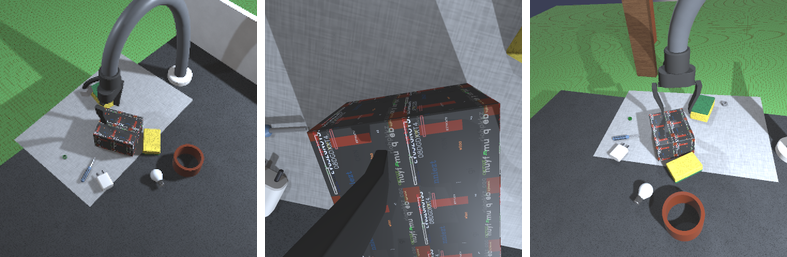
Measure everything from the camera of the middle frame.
**I'm wondering how far the box at (423, 168) is from the surface at (403, 227). Give it in centimetres. A rough figure will do.**
5

**Camera-to-surface at (439, 219) range in centimetres? A rough figure will do.**
13

**depth from camera for the box at (423, 168)
Give it in centimetres. A rough figure will do.**
12

**Give the depth of the surface at (283, 26) relative to the camera. Give it in centimetres. A rough figure will do.**
17

**Is it the surface at (380, 82) or the surface at (403, 227) that's closer to the camera?**
surface at (403, 227)

**Identify whichever of the surface at (486, 60) and the surface at (289, 217) lies farther from the camera.**
surface at (289, 217)

